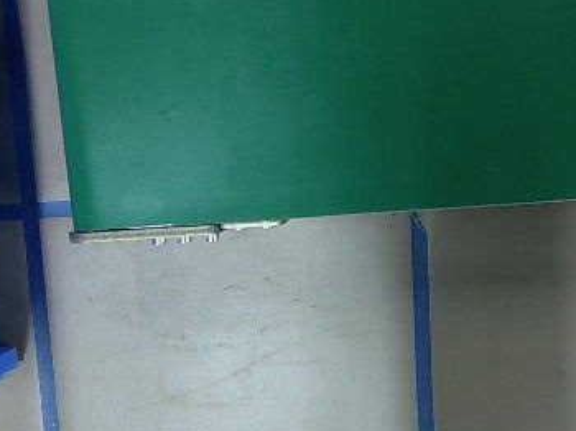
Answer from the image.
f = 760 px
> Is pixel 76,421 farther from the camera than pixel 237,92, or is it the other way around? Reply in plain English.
Pixel 76,421 is deeper.
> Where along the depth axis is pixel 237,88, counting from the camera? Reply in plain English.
About 40.1 centimeters from the camera.
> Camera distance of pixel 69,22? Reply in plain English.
The depth is 40.7 centimeters.
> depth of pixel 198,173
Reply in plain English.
40.7 centimeters or so.
